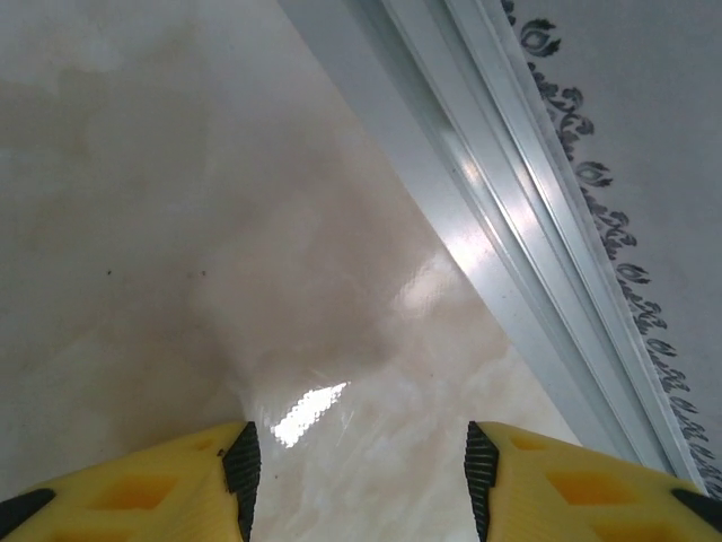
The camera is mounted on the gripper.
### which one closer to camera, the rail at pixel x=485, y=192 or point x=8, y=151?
Point x=8, y=151.

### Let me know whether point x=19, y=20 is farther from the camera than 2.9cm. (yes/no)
Yes.

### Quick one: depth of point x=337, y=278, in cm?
About 9.5cm.

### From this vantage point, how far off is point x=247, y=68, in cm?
About 7.7cm.

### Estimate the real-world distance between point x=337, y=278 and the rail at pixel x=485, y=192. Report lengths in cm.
About 5.9cm.

